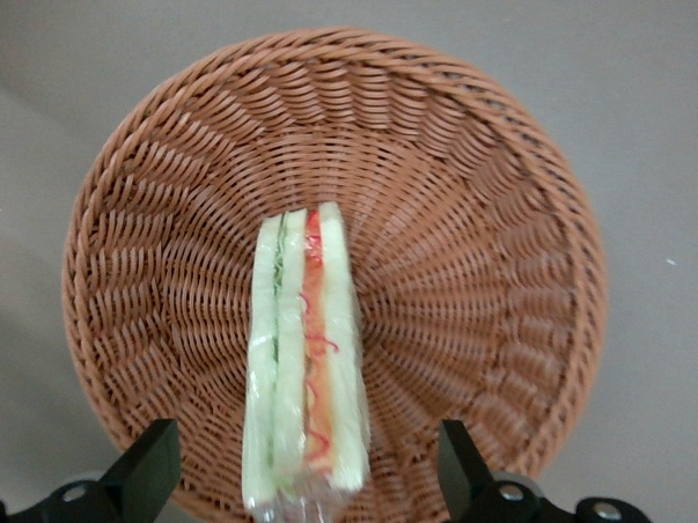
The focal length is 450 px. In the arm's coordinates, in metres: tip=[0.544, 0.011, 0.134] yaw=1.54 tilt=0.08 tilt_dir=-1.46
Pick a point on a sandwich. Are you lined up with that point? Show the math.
Sandwich: pixel (302, 382)
Where the gripper would land: (323, 391)
Error right in the image ≈ -0.010 m
Error up in the image ≈ 0.003 m
Image right, in the arm's axes = (cos(yaw), sin(yaw)) = (cos(1.54), sin(1.54)) = (0.031, 1.000)
Image up, in the arm's axes = (-sin(yaw), cos(yaw)) = (-1.000, 0.031)
Move = error right × image right + error up × image up = -0.010 × (0.031, 1.000) + 0.003 × (-1.000, 0.031) = (-0.003, -0.010) m
Goal = tip + move = (0.544, 0.011) + (-0.003, -0.010) = (0.541, 0.001) m
Length of the move = √((-0.003)² + (-0.010)²) = 0.010 m
Lined up (within 0.02 m)? 0.010 < 0.02, so yes
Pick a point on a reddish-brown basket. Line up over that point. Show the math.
Reddish-brown basket: pixel (493, 231)
Where the gripper would land: (323, 391)
Error right in the image ≈ 0.092 m
Error up in the image ≈ 0.063 m
Image right, in the arm's axes = (cos(yaw), sin(yaw)) = (cos(1.54), sin(1.54)) = (0.031, 1.000)
Image up, in the arm's axes = (-sin(yaw), cos(yaw)) = (-1.000, 0.031)
Move = error right × image right + error up × image up = 0.092 × (0.031, 1.000) + 0.063 × (-1.000, 0.031) = (-0.060, 0.094) m
Goal = tip + move = (0.544, 0.011) + (-0.060, 0.094) = (0.484, 0.105) m
Length of the move = √((-0.060)² + 0.094²) = 0.112 m
Already lined up (within 0.02 m)? 0.112 ≥ 0.02, so no
